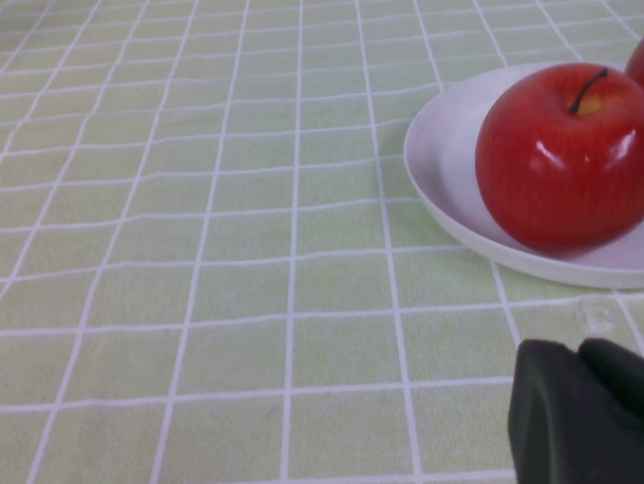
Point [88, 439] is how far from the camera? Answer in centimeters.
about 25 centimeters
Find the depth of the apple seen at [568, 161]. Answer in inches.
about 10 inches
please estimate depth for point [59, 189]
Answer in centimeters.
about 38 centimeters
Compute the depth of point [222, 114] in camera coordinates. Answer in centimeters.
about 43 centimeters
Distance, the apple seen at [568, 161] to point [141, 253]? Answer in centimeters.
about 21 centimeters
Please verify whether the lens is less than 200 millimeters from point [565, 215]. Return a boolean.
false
